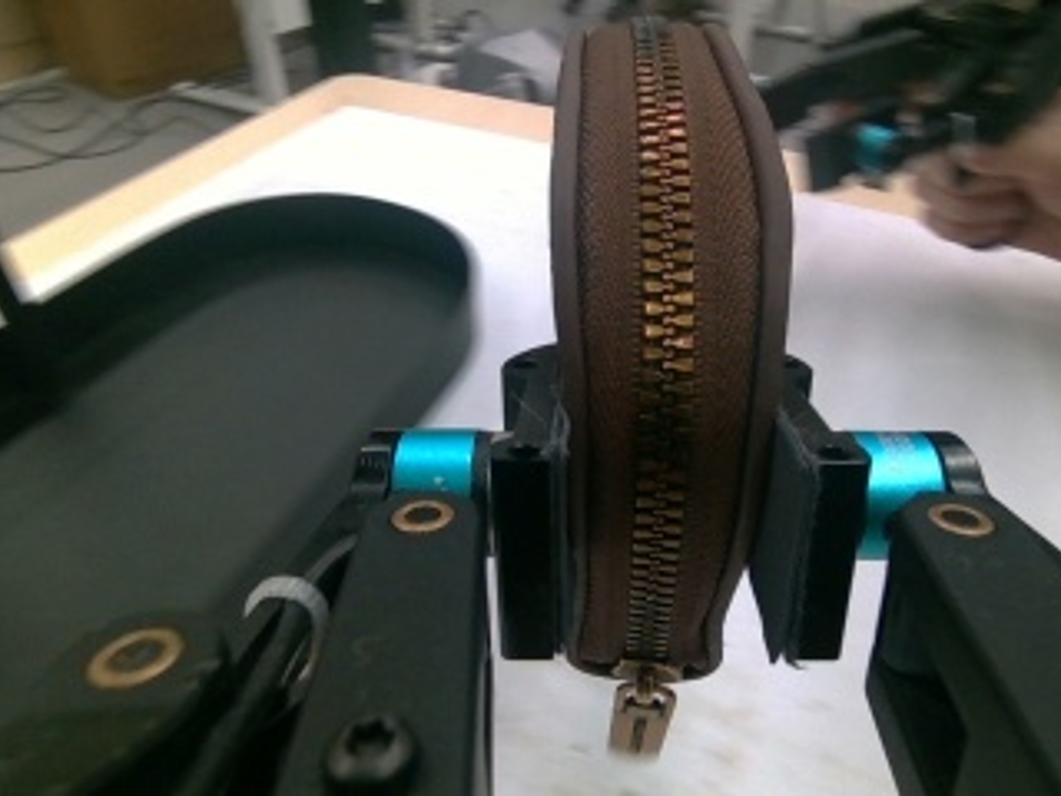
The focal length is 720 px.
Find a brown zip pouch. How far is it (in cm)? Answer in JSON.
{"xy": [671, 200], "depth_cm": 8.0}
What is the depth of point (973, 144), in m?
0.264
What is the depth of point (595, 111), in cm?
8.4
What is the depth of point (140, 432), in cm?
27.2
